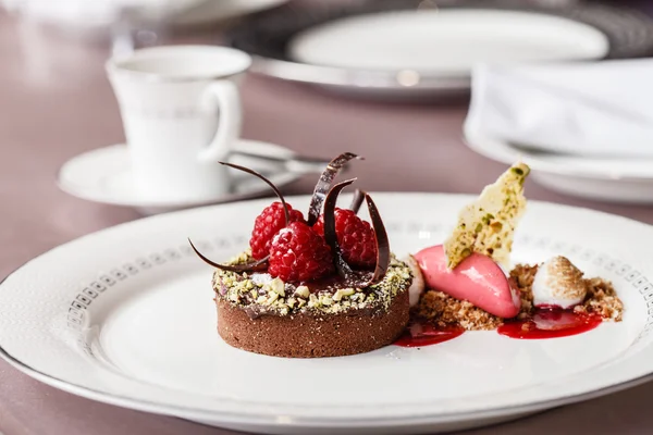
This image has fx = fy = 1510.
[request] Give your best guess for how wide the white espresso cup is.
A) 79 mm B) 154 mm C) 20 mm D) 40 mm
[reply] A)
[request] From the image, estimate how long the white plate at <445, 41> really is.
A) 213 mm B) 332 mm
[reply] A)
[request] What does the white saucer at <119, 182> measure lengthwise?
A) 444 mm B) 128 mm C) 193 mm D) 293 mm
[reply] B)
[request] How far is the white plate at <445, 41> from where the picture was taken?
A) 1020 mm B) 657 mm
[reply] A)
